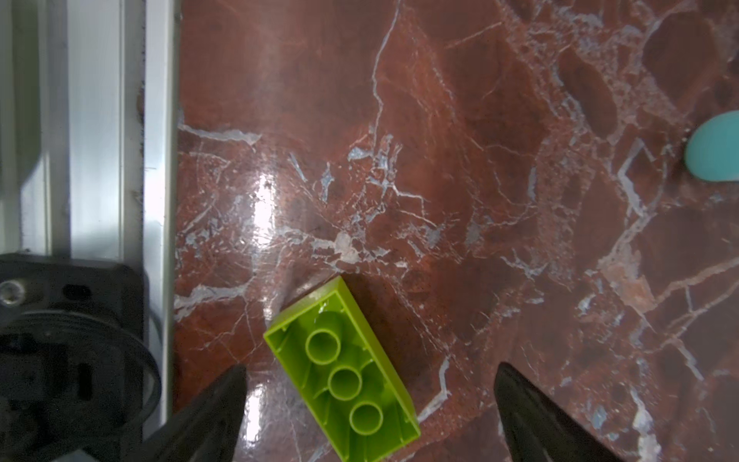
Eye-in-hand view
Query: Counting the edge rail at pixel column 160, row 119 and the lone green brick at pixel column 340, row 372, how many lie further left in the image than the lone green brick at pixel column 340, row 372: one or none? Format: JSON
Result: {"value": "one"}
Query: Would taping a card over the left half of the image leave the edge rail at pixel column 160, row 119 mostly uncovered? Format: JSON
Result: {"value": "no"}
